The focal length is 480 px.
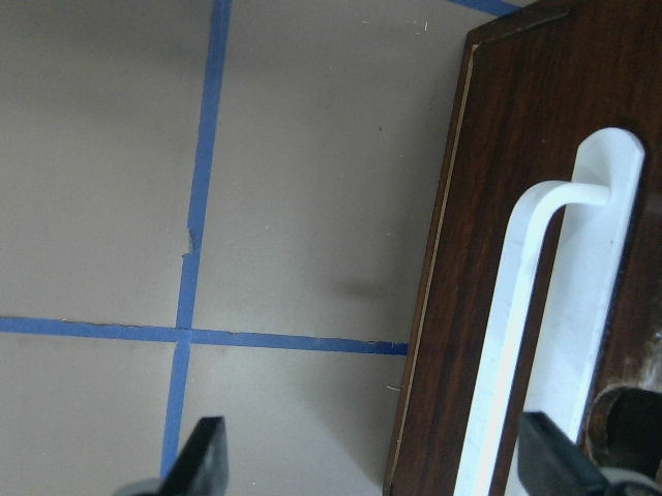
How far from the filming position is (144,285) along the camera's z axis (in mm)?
299

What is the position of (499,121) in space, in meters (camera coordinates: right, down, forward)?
(0.092, -0.070, 0.271)

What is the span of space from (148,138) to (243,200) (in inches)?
2.60

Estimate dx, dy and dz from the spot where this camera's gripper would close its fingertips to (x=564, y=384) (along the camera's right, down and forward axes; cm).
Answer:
(7.5, -0.7, 2.1)

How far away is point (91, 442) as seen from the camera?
31.1 cm

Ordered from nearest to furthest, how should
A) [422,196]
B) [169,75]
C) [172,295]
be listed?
[169,75]
[172,295]
[422,196]

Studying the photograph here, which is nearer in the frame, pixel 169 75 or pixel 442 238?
pixel 169 75

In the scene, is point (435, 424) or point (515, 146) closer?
point (515, 146)

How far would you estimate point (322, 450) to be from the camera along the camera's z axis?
35.7 centimetres

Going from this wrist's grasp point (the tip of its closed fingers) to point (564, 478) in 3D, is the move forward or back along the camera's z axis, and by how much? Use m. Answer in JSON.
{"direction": "back", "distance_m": 0.043}

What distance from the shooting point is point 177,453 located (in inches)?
12.91

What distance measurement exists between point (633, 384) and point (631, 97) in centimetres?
10.1

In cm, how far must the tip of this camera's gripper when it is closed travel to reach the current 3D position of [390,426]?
22.6

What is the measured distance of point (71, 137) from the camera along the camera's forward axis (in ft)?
0.89

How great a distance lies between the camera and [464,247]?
0.29 metres

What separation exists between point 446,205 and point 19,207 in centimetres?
26.1

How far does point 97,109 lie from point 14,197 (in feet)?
0.23

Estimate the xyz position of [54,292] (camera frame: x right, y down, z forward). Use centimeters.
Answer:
(-16.9, 2.9, 28.6)

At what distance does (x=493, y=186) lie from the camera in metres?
0.27

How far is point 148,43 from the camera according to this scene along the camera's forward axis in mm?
271

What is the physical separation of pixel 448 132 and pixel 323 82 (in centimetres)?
9.3

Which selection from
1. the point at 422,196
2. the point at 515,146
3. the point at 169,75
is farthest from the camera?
the point at 422,196

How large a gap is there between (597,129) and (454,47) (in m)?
0.16

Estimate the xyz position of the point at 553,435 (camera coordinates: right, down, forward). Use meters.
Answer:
(0.058, 0.051, 0.127)

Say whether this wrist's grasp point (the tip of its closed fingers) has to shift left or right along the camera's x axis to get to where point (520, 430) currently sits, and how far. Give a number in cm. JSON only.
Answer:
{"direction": "right", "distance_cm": 4.4}

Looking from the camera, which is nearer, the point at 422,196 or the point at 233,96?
the point at 233,96

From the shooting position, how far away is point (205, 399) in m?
0.33
